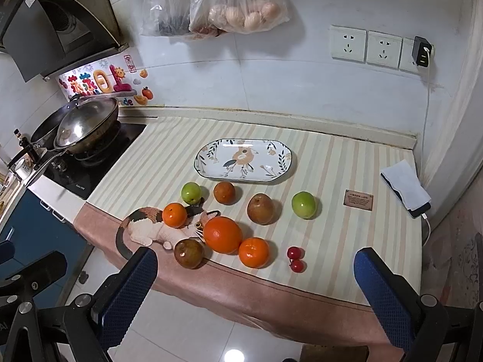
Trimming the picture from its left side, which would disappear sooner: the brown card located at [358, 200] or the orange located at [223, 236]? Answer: the orange
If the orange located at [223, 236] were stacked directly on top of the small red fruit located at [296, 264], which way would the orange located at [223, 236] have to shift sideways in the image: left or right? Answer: right
